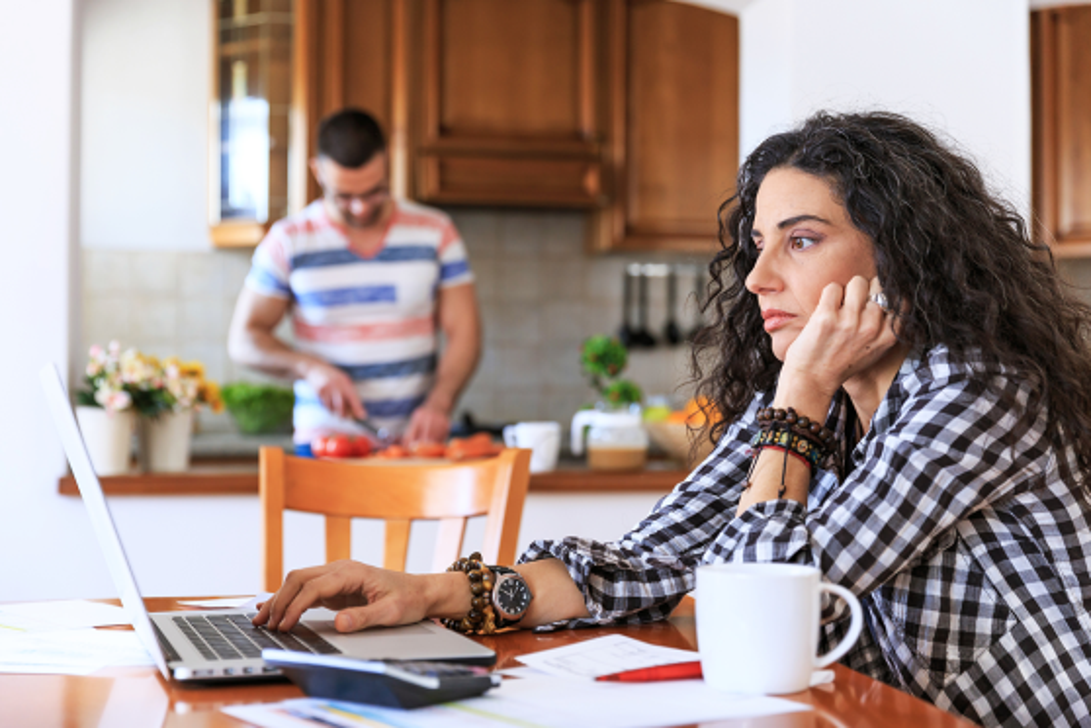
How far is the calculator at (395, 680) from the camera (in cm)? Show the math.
Edge pixels: (267, 663), (498, 682)
Actual size ≈ 15.1 cm
Apparent size = √((498 - 267)² + (682 - 663)²) = 232 px
Focal length ≈ 1170 px
Distance = focal length · actual size / apparent size = 1170 · 15.1 / 232 = 76.2 cm
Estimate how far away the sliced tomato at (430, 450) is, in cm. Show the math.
Edge pixels: (410, 449), (445, 449)
Actual size ≈ 7.6 cm
Apparent size = 445 - 410 = 35 px
Distance = focal length · actual size / apparent size = 1170 · 7.6 / 35 = 254.1 cm
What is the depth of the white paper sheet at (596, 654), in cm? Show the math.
Edge pixels: (516, 658), (699, 655)
Actual size ≈ 15.1 cm
Apparent size = √((699 - 516)² + (658 - 655)²) = 183 px
Distance = focal length · actual size / apparent size = 1170 · 15.1 / 183 = 96.5 cm
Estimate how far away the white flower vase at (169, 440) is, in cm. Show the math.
Edge pixels: (168, 410), (168, 472)
Actual size ≈ 13.3 cm
Apparent size = 472 - 410 = 62 px
Distance = focal length · actual size / apparent size = 1170 · 13.3 / 62 = 251.0 cm
